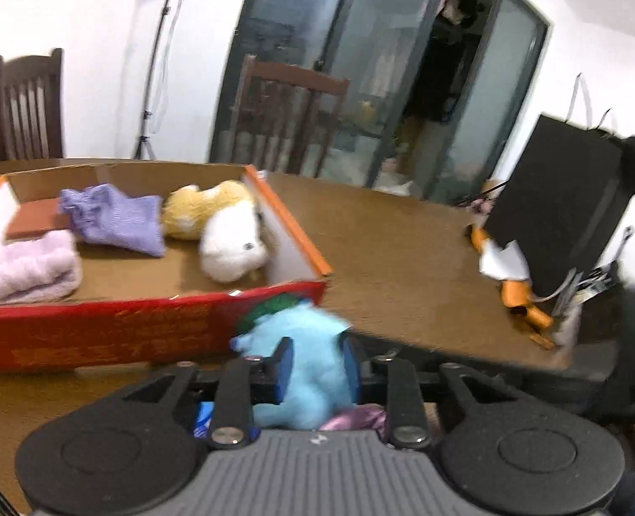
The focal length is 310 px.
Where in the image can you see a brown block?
[37,215]

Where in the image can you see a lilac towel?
(29, 269)

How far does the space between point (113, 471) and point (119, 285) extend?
0.803 feet

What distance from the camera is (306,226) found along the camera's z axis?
0.42 metres

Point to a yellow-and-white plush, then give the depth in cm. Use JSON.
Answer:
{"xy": [221, 236], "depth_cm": 26.9}

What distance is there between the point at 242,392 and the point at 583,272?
596 millimetres

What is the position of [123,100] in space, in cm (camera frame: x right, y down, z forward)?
(-109.0, -89.6, 134.5)

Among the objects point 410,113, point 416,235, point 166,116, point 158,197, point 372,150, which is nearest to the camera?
point 158,197

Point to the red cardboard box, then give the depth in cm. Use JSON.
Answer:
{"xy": [112, 335], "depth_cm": 15.6}

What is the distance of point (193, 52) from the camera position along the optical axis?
1.32m

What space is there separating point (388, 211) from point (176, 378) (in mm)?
528

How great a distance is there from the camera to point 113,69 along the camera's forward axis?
1113mm

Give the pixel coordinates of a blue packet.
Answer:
[203,419]

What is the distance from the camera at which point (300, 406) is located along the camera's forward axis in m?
0.16

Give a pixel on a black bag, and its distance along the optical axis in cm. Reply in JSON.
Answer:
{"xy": [560, 207], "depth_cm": 43.8}

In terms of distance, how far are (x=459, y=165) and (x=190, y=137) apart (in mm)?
2054

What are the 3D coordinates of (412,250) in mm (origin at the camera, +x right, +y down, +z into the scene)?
(144, -13, 460)

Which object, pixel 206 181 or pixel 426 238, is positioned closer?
pixel 206 181

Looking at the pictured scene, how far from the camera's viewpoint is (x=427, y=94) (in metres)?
2.88

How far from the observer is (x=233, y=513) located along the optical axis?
36 mm

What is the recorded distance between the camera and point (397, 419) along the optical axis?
6.5 centimetres

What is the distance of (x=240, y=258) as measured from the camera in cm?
26.6

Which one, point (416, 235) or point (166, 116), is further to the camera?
point (166, 116)
